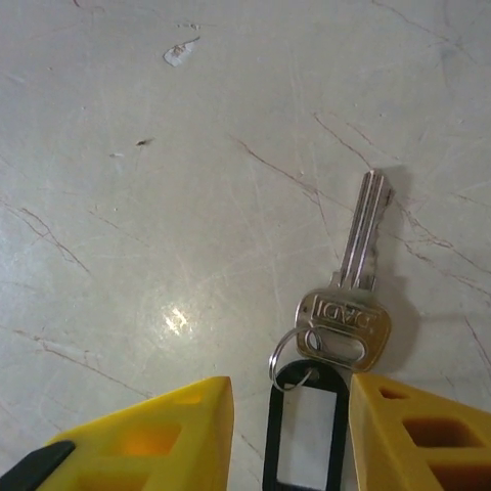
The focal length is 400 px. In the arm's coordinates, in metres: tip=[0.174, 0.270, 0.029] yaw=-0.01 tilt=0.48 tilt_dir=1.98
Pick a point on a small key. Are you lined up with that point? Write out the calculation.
Small key: at (344, 309)
Going straight down, the gripper lands at: (303, 372)
Offset right in the image ≈ 0.012 m
Offset up in the image ≈ 0.018 m
Image right, in the arm's axes = (cos(yaw), sin(yaw)) = (cos(-0.01), sin(-0.01)) = (1.000, -0.010)
Image up, in the arm's axes = (-sin(yaw), cos(yaw)) = (0.010, 1.000)
Move = offset right * image right + offset up * image up = 0.012 * (1.000, -0.010) + 0.018 * (0.010, 1.000) = (0.012, 0.018) m
Target = tip + move = (0.174, 0.270) + (0.012, 0.018) = (0.186, 0.288) m
Distance to move = sqrt(0.012^2 + 0.018^2) = 0.022 m
Lined up (within 0.02 m)? 0.022 >= 0.02, so no
